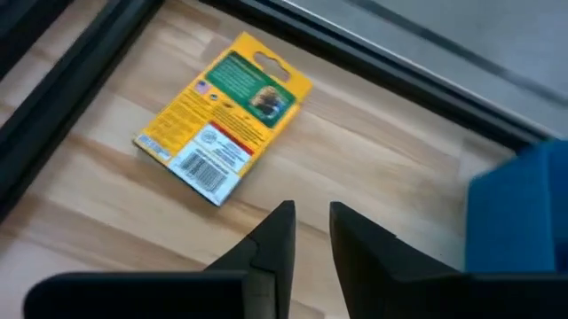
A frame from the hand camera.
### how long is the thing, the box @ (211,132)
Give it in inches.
4.5 inches

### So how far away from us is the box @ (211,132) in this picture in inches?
7.7 inches

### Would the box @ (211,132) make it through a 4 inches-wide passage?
yes

